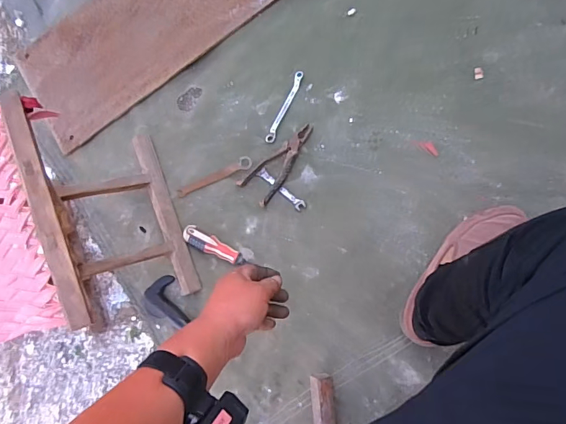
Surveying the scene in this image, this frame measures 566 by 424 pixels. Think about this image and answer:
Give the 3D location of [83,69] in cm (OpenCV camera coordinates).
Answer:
(-40.3, -28.9, 85.5)

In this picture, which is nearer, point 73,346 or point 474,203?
point 474,203

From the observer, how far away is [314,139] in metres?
0.762

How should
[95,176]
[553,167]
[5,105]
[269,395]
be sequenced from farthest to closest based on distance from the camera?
[95,176], [269,395], [553,167], [5,105]

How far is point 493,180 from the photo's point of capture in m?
0.698

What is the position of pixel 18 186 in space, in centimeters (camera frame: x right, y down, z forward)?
(-33.7, -3.3, 54.0)

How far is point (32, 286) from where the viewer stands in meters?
0.532

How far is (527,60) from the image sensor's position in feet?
2.268

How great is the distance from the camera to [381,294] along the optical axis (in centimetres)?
71.7

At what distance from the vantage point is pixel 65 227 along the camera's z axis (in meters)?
0.726

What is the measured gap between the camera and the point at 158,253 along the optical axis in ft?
2.493

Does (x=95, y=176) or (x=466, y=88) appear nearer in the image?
(x=466, y=88)

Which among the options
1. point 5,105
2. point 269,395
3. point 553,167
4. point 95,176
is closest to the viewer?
point 5,105

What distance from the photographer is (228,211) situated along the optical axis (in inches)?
31.03

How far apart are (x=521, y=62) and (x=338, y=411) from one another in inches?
25.81

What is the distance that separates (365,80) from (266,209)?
290 mm

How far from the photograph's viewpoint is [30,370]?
0.883 m

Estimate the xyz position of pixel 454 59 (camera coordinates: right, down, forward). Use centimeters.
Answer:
(29.1, -25.9, 71.7)

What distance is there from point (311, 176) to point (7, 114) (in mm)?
463

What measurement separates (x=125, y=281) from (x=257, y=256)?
27.8 cm

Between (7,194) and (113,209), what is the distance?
29.3cm

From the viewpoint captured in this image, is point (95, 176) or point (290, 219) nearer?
point (290, 219)

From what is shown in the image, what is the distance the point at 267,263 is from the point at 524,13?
0.602 metres
